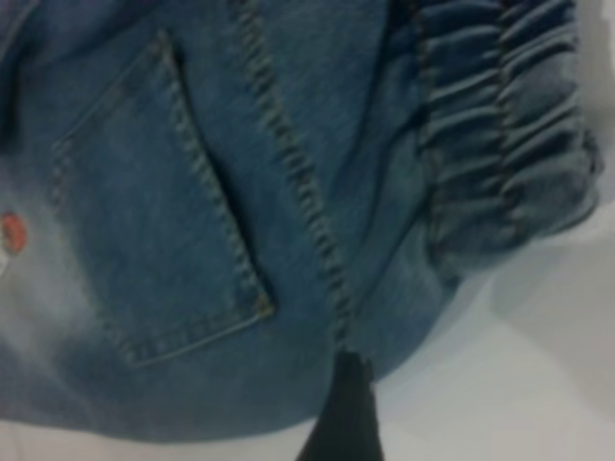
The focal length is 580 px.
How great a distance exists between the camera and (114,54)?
0.265 m

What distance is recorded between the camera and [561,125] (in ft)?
0.502

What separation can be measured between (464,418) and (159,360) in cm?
15.8

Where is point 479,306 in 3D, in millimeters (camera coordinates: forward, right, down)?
(174, 52, 21)

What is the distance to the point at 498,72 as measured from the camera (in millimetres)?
163

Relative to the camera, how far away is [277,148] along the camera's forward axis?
0.212m

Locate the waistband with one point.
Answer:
(500, 126)

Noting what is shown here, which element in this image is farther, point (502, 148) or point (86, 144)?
point (86, 144)

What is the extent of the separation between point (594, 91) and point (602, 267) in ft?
0.147

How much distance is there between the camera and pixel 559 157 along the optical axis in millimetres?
154

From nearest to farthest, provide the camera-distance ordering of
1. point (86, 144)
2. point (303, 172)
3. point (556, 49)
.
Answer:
1. point (556, 49)
2. point (303, 172)
3. point (86, 144)

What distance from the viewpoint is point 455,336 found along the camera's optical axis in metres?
0.180

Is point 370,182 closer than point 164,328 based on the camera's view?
Yes

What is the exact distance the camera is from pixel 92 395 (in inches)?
13.29

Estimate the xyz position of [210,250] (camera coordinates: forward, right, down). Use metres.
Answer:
(0.247, -0.039, 0.006)

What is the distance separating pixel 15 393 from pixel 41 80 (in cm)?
22.5

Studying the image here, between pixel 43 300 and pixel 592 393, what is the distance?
12.06 inches

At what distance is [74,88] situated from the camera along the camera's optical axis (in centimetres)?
29.0
